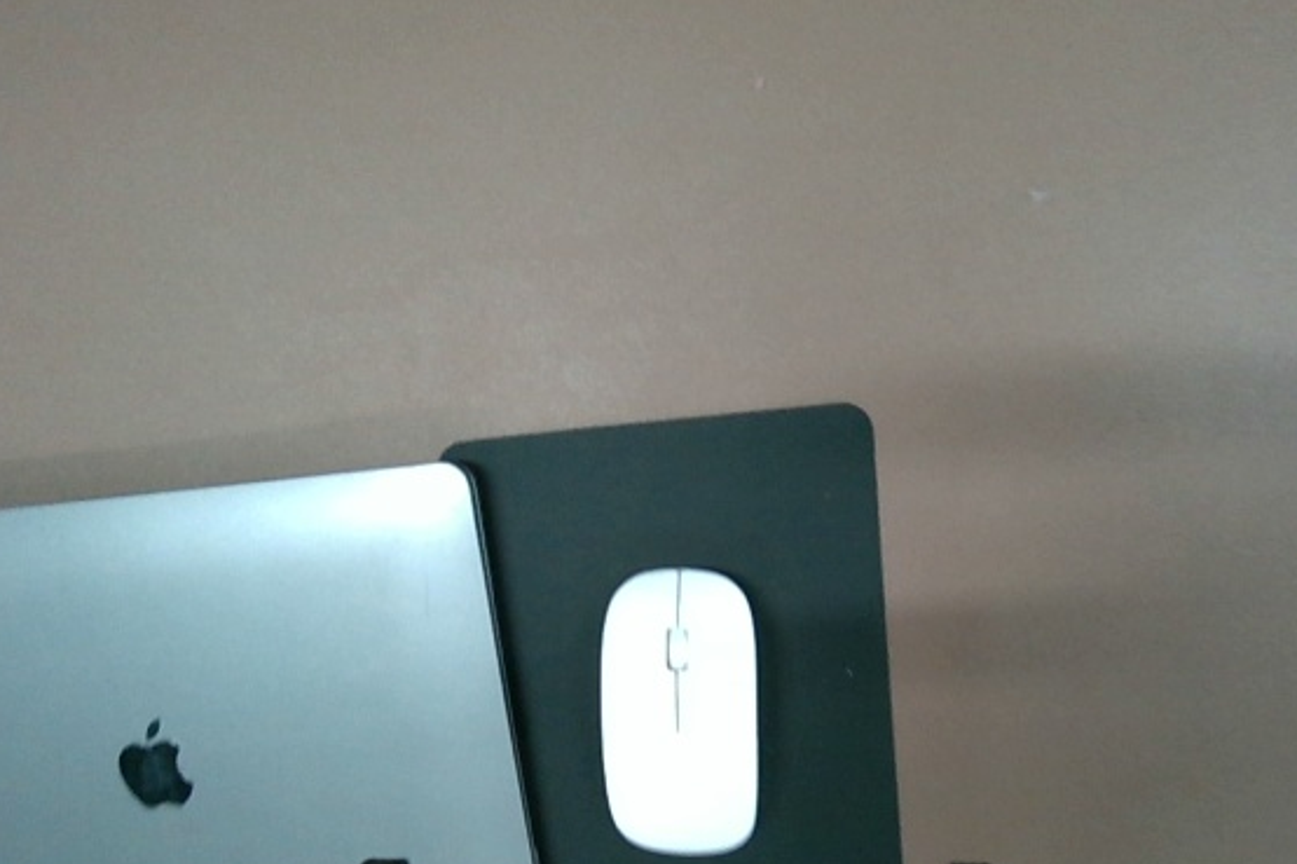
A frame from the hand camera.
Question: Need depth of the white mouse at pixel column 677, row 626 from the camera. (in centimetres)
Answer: approx. 33 centimetres

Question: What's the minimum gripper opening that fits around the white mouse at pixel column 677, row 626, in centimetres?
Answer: approx. 6 centimetres

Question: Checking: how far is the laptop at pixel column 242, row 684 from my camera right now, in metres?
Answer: approx. 0.35 metres

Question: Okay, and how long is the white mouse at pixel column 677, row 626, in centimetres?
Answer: approx. 11 centimetres

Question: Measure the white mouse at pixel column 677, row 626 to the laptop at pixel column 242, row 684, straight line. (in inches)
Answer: approx. 7 inches

